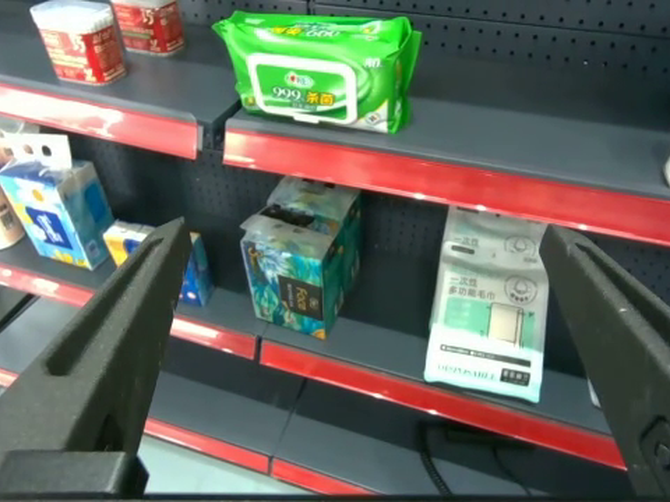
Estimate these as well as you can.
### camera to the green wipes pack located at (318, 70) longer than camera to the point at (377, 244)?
No

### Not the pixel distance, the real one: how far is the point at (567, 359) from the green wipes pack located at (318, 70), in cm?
62.2 cm

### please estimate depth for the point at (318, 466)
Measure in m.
0.944 m

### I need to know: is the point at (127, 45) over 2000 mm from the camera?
No

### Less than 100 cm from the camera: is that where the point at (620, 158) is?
Yes

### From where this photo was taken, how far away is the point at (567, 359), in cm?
75.6 cm

